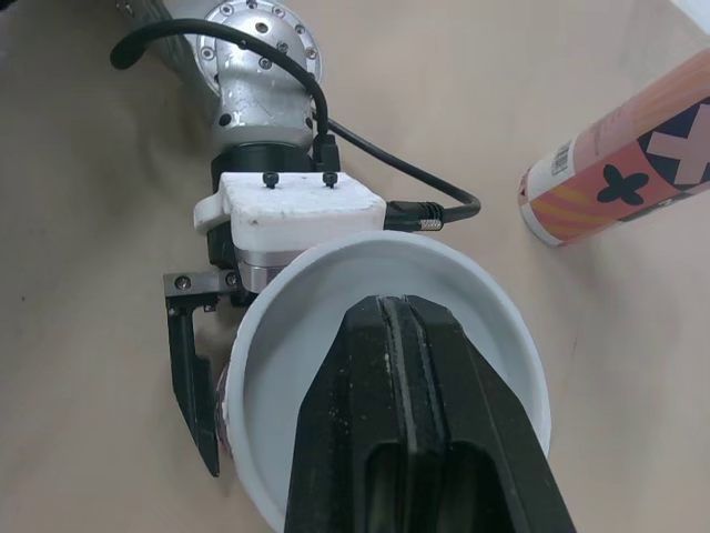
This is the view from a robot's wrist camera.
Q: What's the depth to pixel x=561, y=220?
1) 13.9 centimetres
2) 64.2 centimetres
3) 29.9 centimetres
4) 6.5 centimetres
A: 3
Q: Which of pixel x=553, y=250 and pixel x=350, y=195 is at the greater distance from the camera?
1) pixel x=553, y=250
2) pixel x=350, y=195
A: 1
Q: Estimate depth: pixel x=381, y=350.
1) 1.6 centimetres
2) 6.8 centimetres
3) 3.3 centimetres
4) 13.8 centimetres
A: 2
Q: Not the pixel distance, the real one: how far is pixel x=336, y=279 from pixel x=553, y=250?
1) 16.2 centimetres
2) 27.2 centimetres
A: 2
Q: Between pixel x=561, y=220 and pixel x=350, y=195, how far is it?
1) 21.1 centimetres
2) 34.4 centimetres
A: 1
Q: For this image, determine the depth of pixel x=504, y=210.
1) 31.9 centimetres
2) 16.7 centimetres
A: 1
